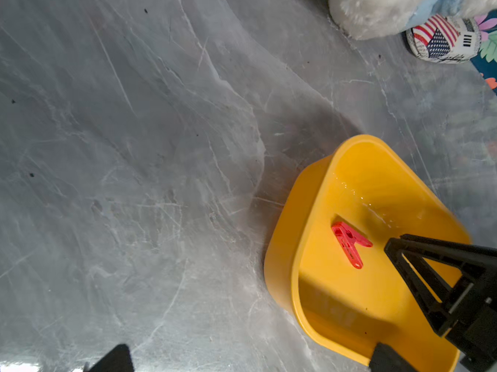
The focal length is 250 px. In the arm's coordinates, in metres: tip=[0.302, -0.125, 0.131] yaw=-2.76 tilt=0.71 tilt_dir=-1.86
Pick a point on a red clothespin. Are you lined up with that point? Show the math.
Red clothespin: pixel (347, 236)
Spot straight below the gripper: (186, 292)
Gap right in the image ~ 0.165 m
Gap up in the image ~ 0.041 m
Image right, in the arm's axes = (cos(yaw), sin(yaw)) = (cos(-2.76), sin(-2.76)) = (-0.928, -0.372)
Image up, in the arm's axes = (-sin(yaw), cos(yaw)) = (0.372, -0.928)
Move = gap right * image right + gap up * image up = 0.165 * (-0.928, -0.372) + 0.041 * (0.372, -0.928) = (-0.138, -0.099) m
Goal = tip + move = (0.302, -0.125) + (-0.138, -0.099) = (0.164, -0.224) m
Length of the move = sqrt((-0.138)**2 + (-0.099)**2) = 0.170 m
Lined up (within 0.02 m)? 0.170 >= 0.02, so no
